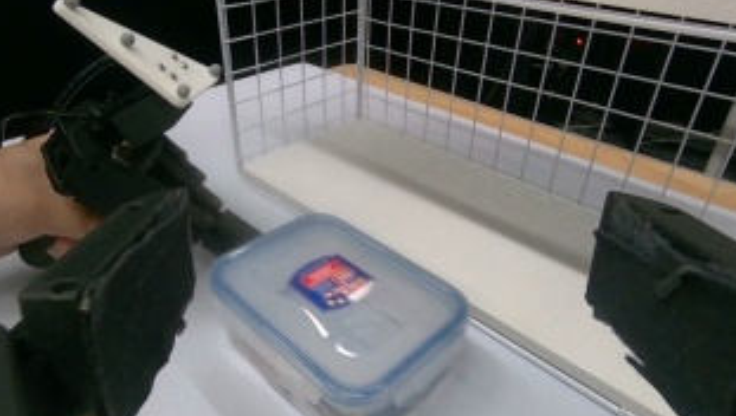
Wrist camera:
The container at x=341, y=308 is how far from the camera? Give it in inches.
10.0

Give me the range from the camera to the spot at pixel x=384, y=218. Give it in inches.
15.3

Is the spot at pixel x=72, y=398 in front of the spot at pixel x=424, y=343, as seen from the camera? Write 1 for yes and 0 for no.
1

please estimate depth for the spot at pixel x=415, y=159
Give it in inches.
18.3

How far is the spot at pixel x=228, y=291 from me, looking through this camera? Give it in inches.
10.2

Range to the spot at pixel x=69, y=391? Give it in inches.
2.4

